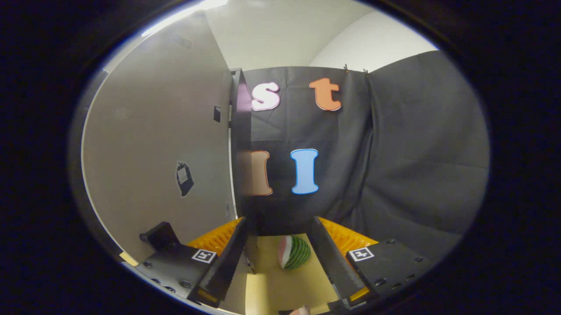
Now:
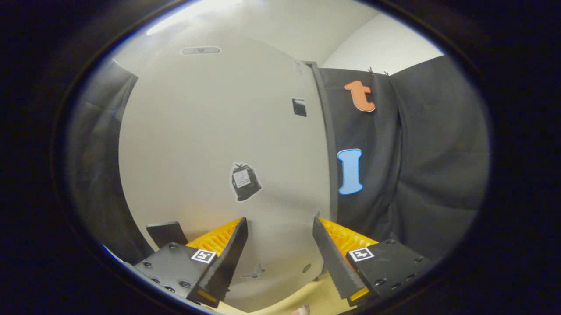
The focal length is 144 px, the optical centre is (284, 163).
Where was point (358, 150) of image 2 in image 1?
[314, 151]
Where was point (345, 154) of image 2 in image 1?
[298, 153]
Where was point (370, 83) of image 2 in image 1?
[341, 81]
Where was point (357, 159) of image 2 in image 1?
[312, 159]
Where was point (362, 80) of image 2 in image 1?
[331, 78]
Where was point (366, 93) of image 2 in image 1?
[333, 92]
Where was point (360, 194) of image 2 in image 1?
[315, 195]
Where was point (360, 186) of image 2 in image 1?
[315, 187]
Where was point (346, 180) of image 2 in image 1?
[299, 180]
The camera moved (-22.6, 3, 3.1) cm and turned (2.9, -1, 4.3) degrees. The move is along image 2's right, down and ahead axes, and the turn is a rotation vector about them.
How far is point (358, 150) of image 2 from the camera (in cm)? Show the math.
Same point in image 1: (314, 151)
Lens distortion: too large to triangulate
Depth ≈ 69.1 cm
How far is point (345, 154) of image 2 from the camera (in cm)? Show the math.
Same point in image 1: (298, 153)
Lens distortion: small
Corrected for the turn = (298, 153) rotated by (-2.9, 1, -4.3) degrees = (300, 159)
Parallax in x = 300 − 345 = -45 px
Pixels from centre = 300 − 284 = 16 px
Depth = (focal length × move right − pixels from centre × move ahead) ÷ parallax = (144 × (-22.6) − 16 × 3.1) ÷ (-45) = (-3254.4 − 49.6) ÷ (-45) = -3304 ÷ (-45) = 73.4 cm
